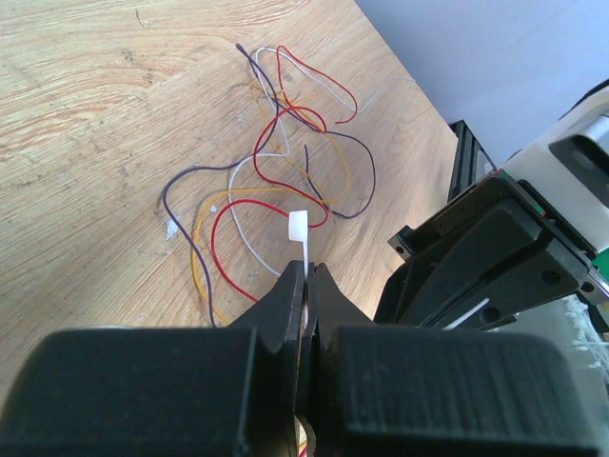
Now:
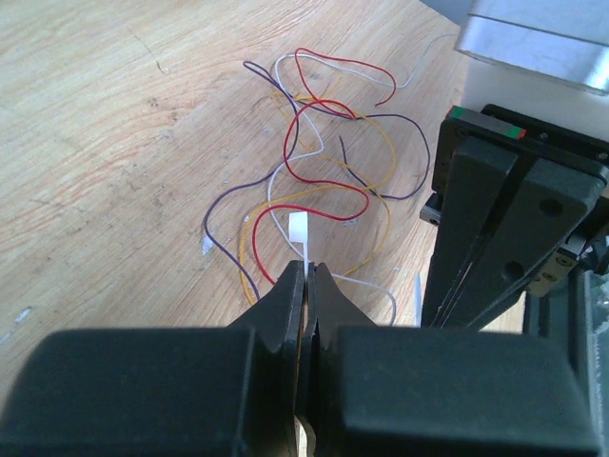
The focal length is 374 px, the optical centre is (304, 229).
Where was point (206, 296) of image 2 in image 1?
[167, 284]
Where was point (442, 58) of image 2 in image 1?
[391, 94]
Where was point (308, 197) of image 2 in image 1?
[272, 198]
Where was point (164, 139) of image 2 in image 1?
[136, 101]
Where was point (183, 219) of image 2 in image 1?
[149, 196]
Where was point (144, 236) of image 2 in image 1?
[105, 206]
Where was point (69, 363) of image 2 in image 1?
on the gripper
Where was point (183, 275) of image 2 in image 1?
[144, 257]
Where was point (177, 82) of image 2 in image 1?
[156, 40]
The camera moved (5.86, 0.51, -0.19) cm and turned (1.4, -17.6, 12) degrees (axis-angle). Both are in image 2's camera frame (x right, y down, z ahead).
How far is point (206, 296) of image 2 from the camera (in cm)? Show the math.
Match in image 1: (167, 284)
Lens distortion: small
With the camera's turn undone = (167, 284) rotated by (-1.4, 17.6, -12) degrees = (301, 304)
Disparity in x = 301 - 206 = 95 px
Pixels from centre = 301 - 304 = -3 px
Depth = (focal length * move right - pixels from centre * move ahead) / disparity = (374 * 5.86 - (-3) * (-0.19)) / 95 = (2191.64 - 0.57) / 95 = 2191.07 / 95 = 23.1 cm
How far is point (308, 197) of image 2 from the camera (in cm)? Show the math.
Match in image 1: (272, 198)
Lens distortion: small
With the camera's turn undone = (272, 198) rotated by (-1.4, 17.6, -12) degrees = (382, 202)
Disparity in x = 382 - 308 = 74 px
Pixels from centre = 382 - 304 = 78 px
Depth = (focal length * move right - pixels from centre * move ahead) / disparity = (374 * 5.86 - 78 * (-0.19)) / 74 = (2191.64 - (-14.82)) / 74 = 2206.46 / 74 = 29.8 cm
